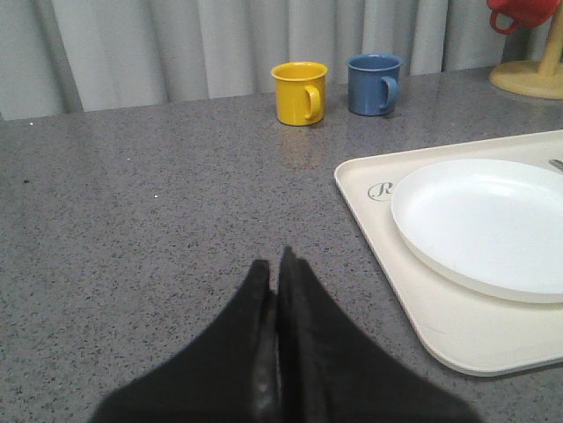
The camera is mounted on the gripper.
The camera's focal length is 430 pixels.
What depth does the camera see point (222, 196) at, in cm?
~44.9 centimeters

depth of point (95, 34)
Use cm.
~62.2 centimeters

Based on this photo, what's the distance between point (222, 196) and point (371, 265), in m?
~0.177 meters

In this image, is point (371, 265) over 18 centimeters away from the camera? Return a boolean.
true

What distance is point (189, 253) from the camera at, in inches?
~14.7 inches

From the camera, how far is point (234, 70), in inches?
~26.9 inches

